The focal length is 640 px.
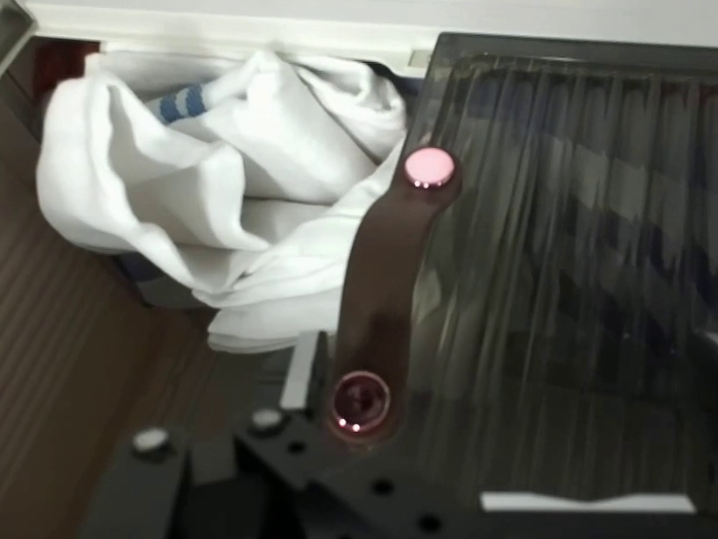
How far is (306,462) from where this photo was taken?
4.08 inches

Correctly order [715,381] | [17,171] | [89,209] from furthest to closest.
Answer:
[17,171], [89,209], [715,381]

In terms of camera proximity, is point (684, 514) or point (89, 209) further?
point (89, 209)

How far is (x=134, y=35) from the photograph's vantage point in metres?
0.297

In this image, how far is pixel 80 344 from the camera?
0.440 metres

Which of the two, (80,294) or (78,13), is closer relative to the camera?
(78,13)

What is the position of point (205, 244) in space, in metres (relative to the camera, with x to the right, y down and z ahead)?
(-0.070, -0.011, 0.297)

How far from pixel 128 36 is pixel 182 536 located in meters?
0.264

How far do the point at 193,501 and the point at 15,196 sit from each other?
0.335 m

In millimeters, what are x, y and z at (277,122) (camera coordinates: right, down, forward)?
(-34, -62, 272)

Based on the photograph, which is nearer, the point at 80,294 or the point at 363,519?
the point at 363,519

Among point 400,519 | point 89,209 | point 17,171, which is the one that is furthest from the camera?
point 17,171

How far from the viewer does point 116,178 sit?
0.912 feet

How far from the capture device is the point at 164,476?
0.099 metres

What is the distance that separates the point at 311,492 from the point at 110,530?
0.028 meters

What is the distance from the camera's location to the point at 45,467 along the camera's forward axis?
428 mm

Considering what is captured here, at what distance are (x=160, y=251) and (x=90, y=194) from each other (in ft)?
0.141

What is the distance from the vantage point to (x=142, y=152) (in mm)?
283

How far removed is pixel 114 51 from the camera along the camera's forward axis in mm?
307

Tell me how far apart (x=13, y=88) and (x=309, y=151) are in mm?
183

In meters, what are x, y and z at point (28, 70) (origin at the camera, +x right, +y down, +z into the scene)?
(-0.176, -0.106, 0.351)

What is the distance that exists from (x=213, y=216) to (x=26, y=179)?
0.528ft

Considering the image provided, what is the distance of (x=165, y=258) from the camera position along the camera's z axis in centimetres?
28.4
